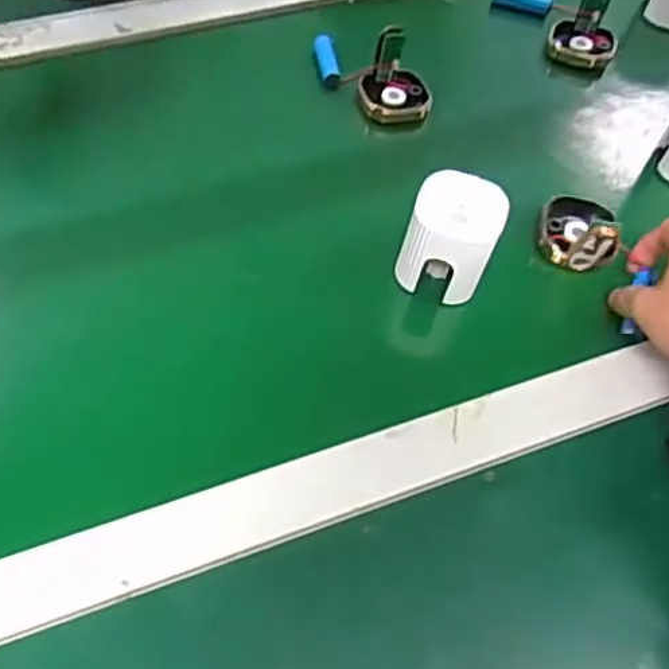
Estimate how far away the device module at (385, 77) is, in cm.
61.4
